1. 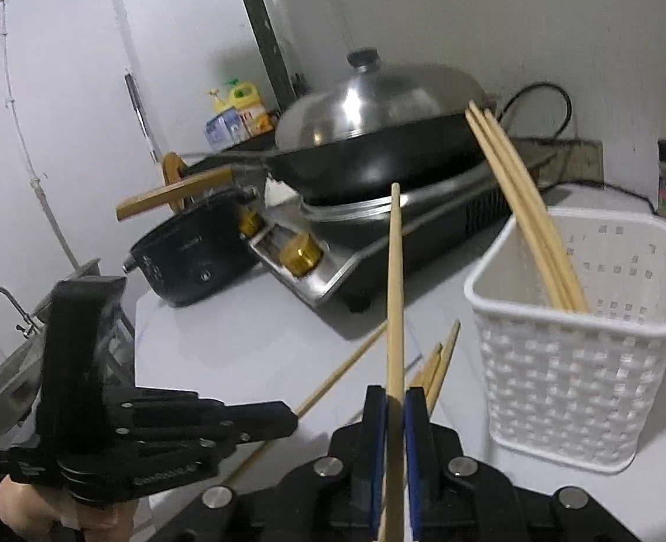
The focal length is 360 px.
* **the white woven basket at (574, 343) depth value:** 0.116m
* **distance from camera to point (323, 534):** 0.062m
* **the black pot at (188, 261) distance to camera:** 0.544m
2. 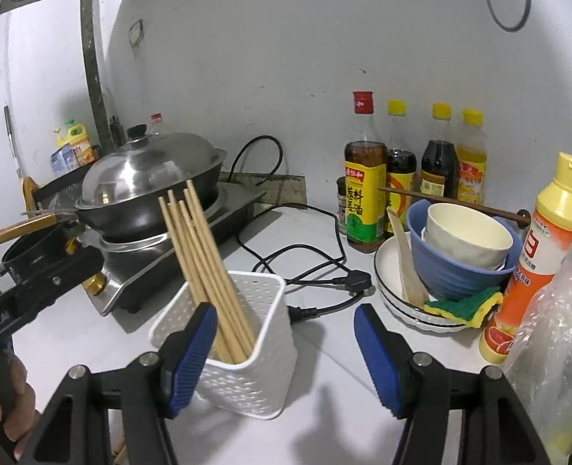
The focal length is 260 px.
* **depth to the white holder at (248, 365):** 0.161m
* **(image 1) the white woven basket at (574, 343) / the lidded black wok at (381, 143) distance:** 0.274m
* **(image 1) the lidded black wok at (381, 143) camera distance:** 0.338m
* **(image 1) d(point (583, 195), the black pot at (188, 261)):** 0.622m
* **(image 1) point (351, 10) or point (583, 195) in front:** point (583, 195)
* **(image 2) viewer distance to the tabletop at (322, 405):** 0.226m
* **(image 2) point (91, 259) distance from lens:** 0.135m
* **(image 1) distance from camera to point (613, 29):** 0.294m
